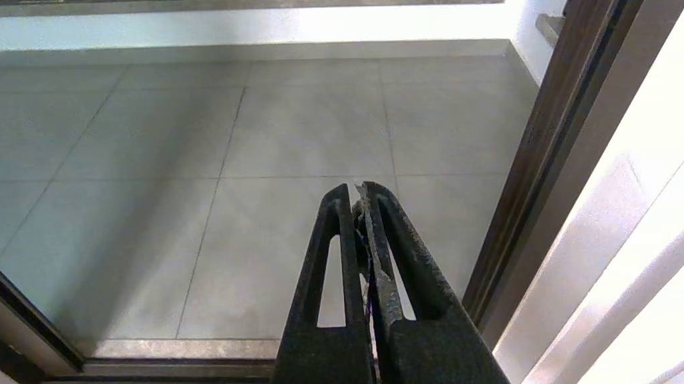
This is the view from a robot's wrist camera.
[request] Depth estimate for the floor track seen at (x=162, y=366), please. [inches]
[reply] It's roughly 39.0 inches from the lens.
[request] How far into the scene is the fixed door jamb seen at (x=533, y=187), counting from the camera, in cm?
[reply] Roughly 56.8 centimetres from the viewpoint.
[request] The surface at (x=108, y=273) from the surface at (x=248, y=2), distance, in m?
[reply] Close to 1.310 metres.
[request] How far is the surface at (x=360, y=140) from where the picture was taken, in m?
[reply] Roughly 1.600 metres.
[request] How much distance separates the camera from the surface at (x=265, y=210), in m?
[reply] It's 1.366 metres away.
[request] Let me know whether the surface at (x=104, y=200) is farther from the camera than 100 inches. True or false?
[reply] False
